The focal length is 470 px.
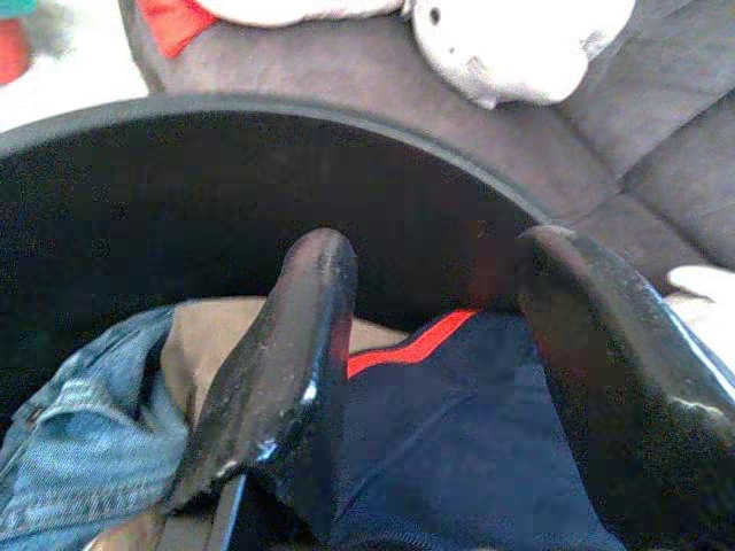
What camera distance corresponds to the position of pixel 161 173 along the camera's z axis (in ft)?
0.605

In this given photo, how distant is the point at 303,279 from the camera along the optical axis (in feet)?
0.243

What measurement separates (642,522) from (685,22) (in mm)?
798

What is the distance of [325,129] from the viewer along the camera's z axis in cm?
20.1

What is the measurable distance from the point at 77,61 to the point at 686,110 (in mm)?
1250

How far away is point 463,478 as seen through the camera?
138 mm

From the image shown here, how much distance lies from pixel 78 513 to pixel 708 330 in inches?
20.98

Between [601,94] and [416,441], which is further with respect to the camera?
[601,94]

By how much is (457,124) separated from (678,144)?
0.337m

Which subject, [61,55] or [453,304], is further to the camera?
[61,55]

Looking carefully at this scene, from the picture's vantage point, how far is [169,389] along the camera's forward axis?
20.7cm

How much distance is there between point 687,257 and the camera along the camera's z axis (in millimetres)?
675

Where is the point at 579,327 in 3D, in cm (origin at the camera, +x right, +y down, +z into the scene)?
(3.4, 0.9, 7.5)

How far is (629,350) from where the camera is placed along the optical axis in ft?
0.204

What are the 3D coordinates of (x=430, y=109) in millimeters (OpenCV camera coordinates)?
(86, -223, 645)

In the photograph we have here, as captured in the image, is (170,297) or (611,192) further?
(611,192)

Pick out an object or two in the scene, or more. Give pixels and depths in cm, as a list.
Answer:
- navy garment (461, 459): 14.5 cm

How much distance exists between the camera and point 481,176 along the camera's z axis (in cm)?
21.8
